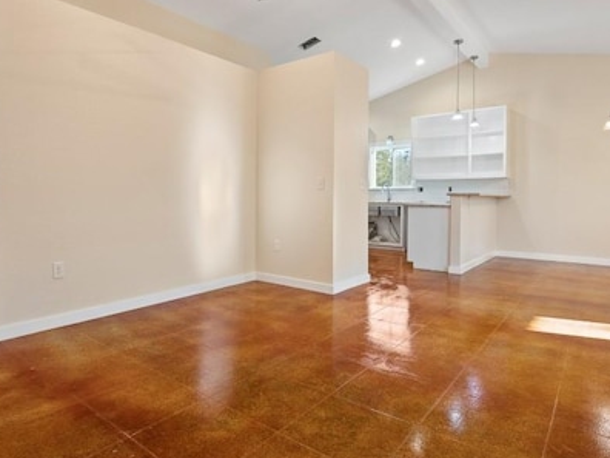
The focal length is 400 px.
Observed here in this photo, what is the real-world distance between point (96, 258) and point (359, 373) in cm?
239

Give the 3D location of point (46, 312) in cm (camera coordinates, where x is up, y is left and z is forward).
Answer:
(-67, 210, 302)

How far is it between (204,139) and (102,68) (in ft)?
4.23

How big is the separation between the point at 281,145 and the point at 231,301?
6.44 ft

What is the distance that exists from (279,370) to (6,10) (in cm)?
325

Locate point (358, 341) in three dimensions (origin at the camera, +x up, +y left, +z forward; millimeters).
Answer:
(-839, -373, 3121)

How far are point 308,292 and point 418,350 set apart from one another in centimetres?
174

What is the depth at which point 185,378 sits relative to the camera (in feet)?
7.79

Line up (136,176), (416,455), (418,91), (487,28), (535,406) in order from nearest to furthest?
(416,455)
(535,406)
(136,176)
(487,28)
(418,91)

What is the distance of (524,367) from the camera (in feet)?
9.21

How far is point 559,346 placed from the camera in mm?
3217

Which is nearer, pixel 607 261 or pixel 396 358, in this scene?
pixel 396 358

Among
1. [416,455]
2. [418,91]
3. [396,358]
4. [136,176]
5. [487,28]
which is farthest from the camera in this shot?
[418,91]

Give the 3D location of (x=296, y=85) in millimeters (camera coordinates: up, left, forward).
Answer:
(1711, 130, 4609)

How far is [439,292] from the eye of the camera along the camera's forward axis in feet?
15.7

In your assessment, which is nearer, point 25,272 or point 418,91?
point 25,272

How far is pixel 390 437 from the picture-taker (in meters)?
1.93

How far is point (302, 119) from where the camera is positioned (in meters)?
4.59

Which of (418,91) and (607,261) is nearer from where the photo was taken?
(607,261)

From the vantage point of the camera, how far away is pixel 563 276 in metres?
5.95

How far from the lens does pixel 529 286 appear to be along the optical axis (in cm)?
527

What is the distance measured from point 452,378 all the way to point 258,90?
386 cm

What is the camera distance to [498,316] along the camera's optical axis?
3916mm
